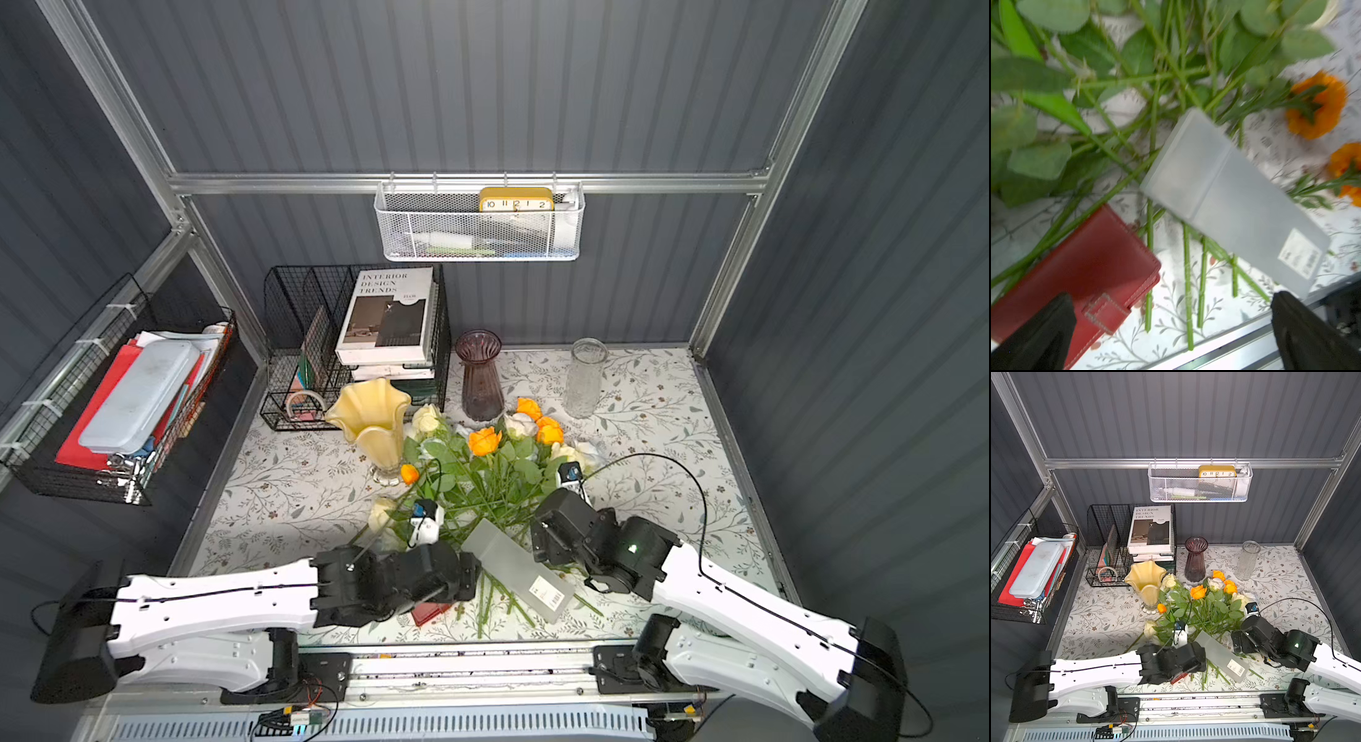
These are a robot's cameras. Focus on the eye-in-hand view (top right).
Figure out the distance from the fingertips to the red stitched leather wallet at pixel 1082,276. Answer in centimeters. Answer in a sentence.
The separation between the fingertips and the red stitched leather wallet at pixel 1082,276 measures 8.8 cm.

